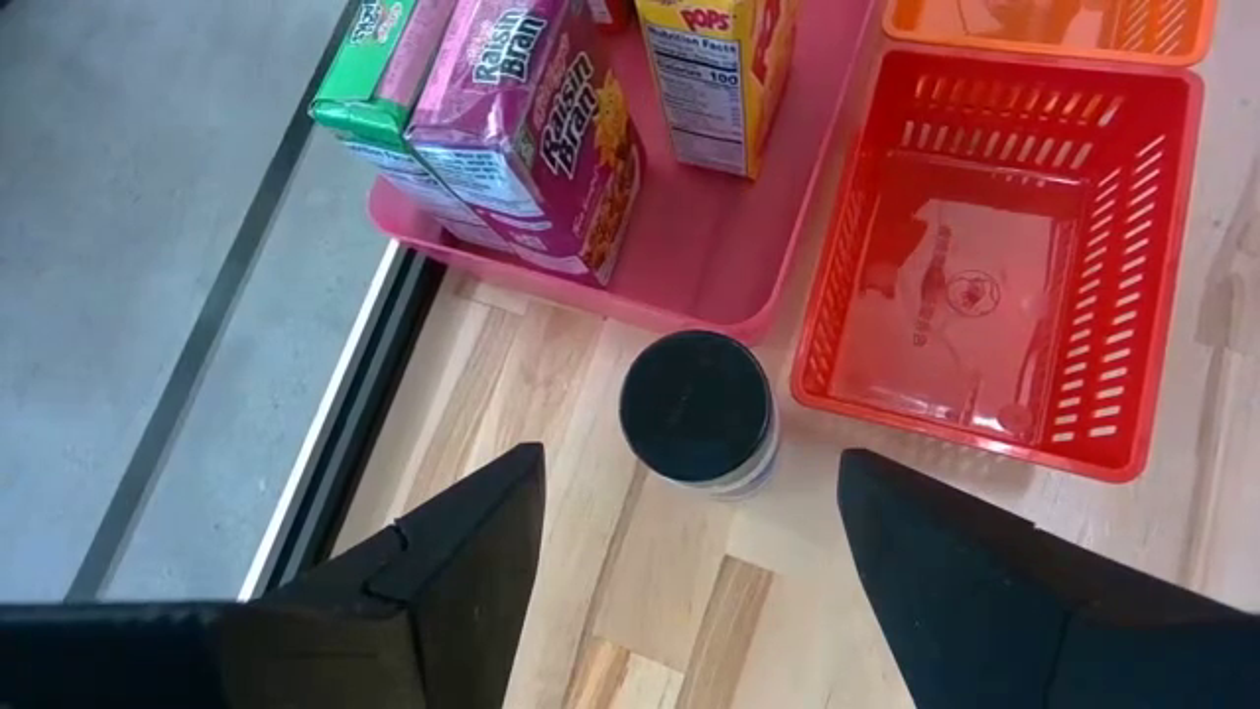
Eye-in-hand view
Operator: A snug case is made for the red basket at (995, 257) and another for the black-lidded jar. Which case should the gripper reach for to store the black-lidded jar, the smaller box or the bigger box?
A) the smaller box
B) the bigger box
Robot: A
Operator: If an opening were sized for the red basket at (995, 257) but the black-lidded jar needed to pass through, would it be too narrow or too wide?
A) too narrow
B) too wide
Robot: B
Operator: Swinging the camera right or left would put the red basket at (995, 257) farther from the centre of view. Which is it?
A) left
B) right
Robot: A
